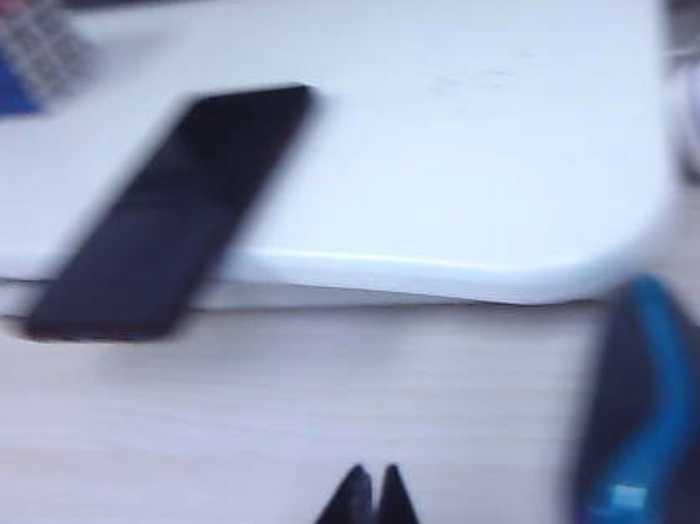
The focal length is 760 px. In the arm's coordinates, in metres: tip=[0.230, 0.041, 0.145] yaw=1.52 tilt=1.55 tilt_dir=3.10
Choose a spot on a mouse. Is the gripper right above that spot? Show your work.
Mouse: at (654, 483)
Going straight down, the gripper lands: below the picture
Gap right in the picture ~ 0.037 m
Gap up in the picture ~ 0.059 m
Picture right, in the arm's axes = (cos(yaw), sin(yaw)) = (cos(1.52), sin(1.52)) = (0.051, 0.999)
Picture up, in the arm's axes = (-sin(yaw), cos(yaw)) = (-0.999, 0.051)
Move = gap right * picture right + gap up * picture up = 0.037 * (0.051, 0.999) + 0.059 * (-0.999, 0.051) = (-0.057, 0.040) m
Target = tip + move = (0.230, 0.041) + (-0.057, 0.040) = (0.173, 0.081) m
Distance to move = sqrt((-0.057)**2 + 0.040**2) = 0.070 m
Lined up (within 0.02 m)? 0.070 >= 0.02, so no
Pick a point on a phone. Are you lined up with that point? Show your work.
Phone: at (137, 267)
Going straight down, the gripper lands: below the picture
Gap right in the picture ~ -0.130 m
Gap up in the picture ~ 0.158 m
Picture right, in the arm's axes = (cos(yaw), sin(yaw)) = (cos(1.52), sin(1.52)) = (0.051, 0.999)
Picture up, in the arm's axes = (-sin(yaw), cos(yaw)) = (-0.999, 0.051)
Move = gap right * picture right + gap up * picture up = -0.130 * (0.051, 0.999) + 0.158 * (-0.999, 0.051) = (-0.164, -0.122) m
Target = tip + move = (0.230, 0.041) + (-0.164, -0.122) = (0.066, -0.081) m
Distance to move = sqrt((-0.164)**2 + (-0.122)**2) = 0.204 m
Lined up (within 0.02 m)? 0.204 >= 0.02, so no
